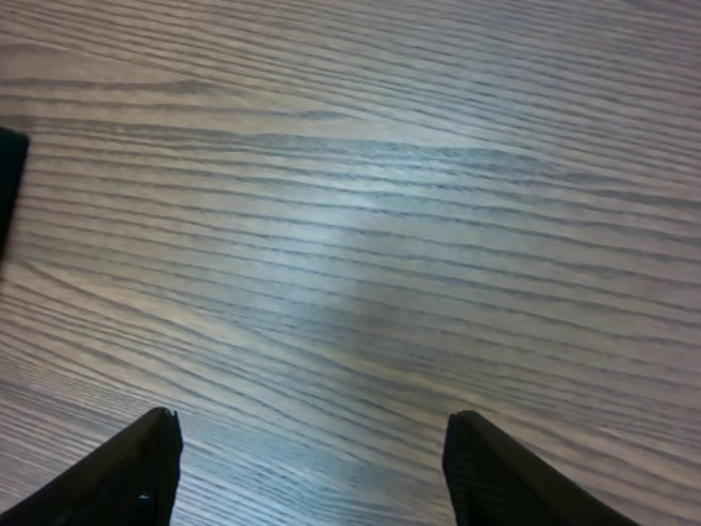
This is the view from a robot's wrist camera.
The real-world distance between point (75, 472) and point (367, 484) is approximately 213mm.
The estimated depth of point (75, 472) from the camera is 63mm.
From the viewpoint of this photo, point (692, 421) is 241mm away.
Point (624, 278) is at a depth of 240mm.
The estimated depth of point (650, 392) from the camera is 242mm.
The depth of point (333, 257) is 247mm.
From the lens, point (332, 139) is about 244mm away.
In this image, the depth of point (367, 484) is roughly 251mm.
